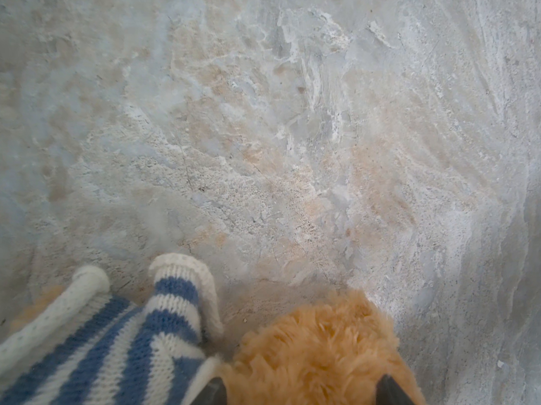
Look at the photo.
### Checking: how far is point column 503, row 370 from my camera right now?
I'd say 19.9 centimeters.

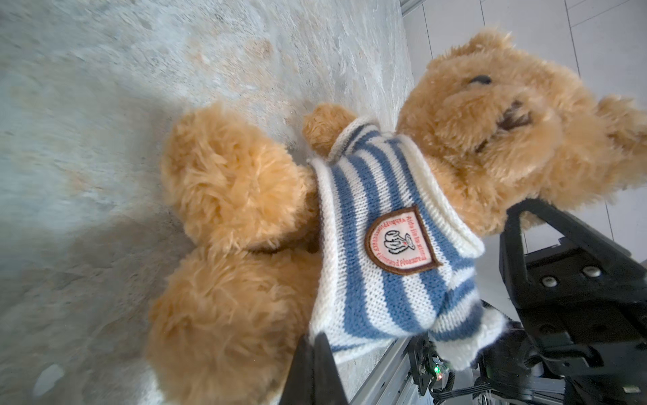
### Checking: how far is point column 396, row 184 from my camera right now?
I'd say 10.2 centimeters.

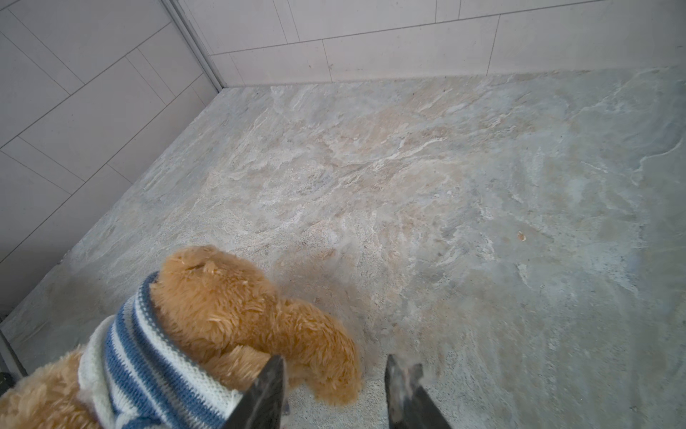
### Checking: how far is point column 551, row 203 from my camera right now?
I'd say 27.7 centimeters.

